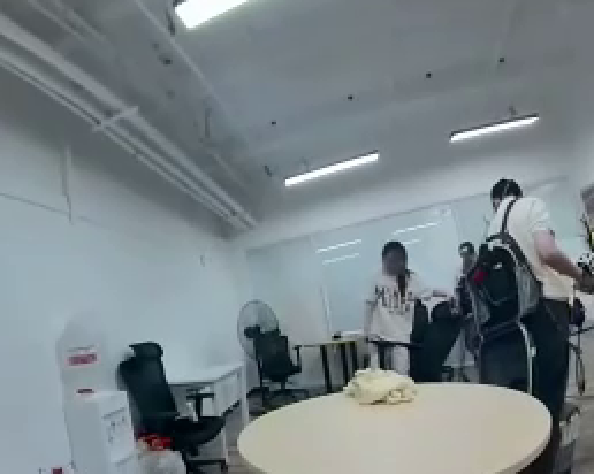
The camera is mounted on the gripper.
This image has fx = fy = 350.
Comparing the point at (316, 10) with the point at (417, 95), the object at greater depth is the point at (417, 95).
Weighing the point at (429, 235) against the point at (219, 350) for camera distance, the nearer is the point at (219, 350).
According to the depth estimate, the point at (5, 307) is 1.46 meters from the camera.
